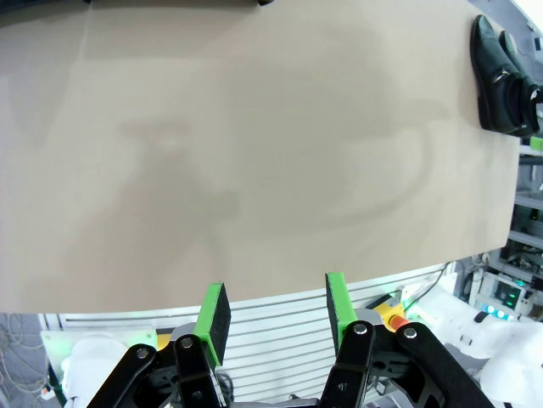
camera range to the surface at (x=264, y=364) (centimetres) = 62.8
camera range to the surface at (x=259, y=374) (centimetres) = 63.1
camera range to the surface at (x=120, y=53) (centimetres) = 30.4
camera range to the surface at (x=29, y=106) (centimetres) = 27.4
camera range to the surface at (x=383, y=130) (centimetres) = 45.6
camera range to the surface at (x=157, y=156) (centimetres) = 34.8
